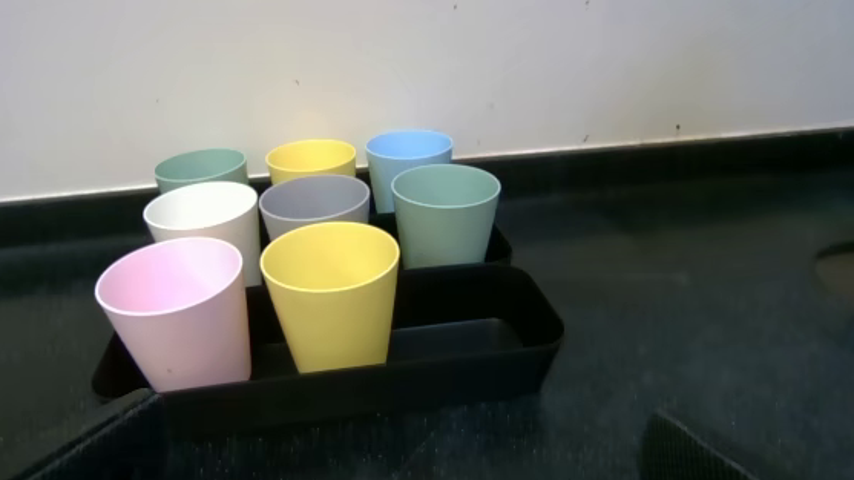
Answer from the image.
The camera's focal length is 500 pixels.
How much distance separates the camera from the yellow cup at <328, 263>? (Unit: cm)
roughly 30.1 cm
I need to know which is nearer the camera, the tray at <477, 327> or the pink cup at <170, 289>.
the pink cup
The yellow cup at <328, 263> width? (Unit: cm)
roughly 6.3 cm
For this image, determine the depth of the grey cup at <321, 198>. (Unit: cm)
roughly 36.7 cm
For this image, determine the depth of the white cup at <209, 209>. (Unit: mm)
roughly 355 mm
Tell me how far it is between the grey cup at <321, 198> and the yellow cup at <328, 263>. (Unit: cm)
roughly 8.3 cm
